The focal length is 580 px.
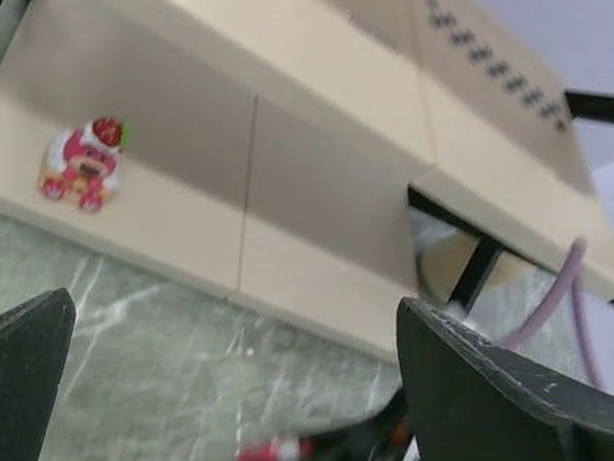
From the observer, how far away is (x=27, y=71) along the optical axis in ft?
1.40

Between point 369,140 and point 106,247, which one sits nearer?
point 369,140

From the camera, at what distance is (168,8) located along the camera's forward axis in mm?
251

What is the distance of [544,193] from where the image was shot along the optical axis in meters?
0.44

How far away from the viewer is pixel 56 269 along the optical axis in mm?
404

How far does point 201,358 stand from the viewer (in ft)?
1.49

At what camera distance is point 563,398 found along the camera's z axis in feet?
0.28

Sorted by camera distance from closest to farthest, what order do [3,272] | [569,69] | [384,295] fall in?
[3,272] → [384,295] → [569,69]

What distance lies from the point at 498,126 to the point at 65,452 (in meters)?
0.38

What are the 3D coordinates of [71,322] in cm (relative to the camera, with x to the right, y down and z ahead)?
(-6.2, 2.4, 14.5)

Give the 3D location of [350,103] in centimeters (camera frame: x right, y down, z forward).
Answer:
(2.3, -6.8, 31.1)

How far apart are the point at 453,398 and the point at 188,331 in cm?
37.3

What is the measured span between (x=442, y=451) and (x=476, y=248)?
1.741 ft

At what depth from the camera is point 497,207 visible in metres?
0.37

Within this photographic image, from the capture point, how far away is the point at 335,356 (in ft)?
1.81

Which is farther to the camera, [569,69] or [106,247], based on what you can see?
[569,69]

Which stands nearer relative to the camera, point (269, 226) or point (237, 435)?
point (237, 435)

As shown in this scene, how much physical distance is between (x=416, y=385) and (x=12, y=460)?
8.7 centimetres

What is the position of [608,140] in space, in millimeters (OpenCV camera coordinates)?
(473, -142, 947)

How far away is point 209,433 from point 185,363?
5.6 cm

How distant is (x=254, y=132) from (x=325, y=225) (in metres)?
0.12

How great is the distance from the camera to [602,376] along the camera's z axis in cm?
88.9

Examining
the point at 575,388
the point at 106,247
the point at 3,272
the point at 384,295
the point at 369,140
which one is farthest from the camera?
the point at 384,295
